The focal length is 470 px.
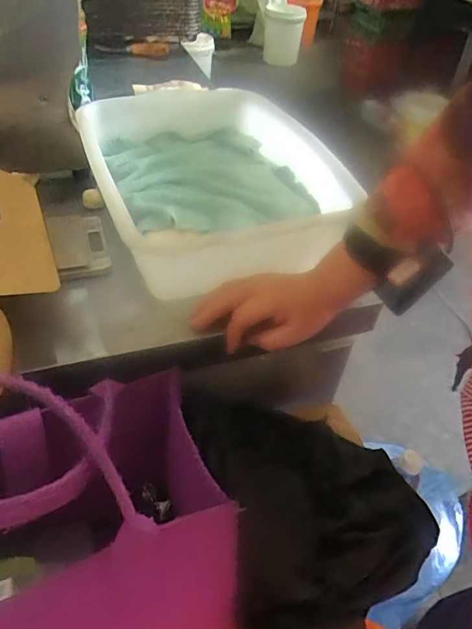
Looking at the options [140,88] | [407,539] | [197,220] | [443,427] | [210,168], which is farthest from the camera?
[443,427]

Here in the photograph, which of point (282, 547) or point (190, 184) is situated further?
point (190, 184)

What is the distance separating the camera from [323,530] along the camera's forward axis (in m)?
0.428

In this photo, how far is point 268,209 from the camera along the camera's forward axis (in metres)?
0.588

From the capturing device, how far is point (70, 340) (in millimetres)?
455

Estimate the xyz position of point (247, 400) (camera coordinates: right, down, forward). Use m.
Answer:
(0.015, 0.105, 0.569)

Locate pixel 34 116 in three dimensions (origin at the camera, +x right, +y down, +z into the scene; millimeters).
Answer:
(-269, -264, 621)

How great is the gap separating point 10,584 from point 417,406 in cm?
122.7

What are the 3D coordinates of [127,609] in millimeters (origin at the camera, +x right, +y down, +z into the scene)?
(-76, 206, 326)

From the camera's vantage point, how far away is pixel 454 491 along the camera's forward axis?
780 millimetres

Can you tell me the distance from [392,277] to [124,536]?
0.312 meters

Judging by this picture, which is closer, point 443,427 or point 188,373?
point 188,373

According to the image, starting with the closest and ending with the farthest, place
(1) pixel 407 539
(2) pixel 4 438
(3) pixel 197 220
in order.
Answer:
(2) pixel 4 438 → (1) pixel 407 539 → (3) pixel 197 220

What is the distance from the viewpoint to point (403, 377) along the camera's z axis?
53.74 inches

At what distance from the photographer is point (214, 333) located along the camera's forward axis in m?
0.477

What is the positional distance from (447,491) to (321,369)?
39.3cm

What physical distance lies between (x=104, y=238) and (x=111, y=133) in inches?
7.53

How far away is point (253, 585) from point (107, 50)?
3.527ft

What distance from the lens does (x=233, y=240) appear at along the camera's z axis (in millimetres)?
467

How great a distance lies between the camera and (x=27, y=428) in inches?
15.13

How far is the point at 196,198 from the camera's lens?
58.1 cm

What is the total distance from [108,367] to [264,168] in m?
0.354
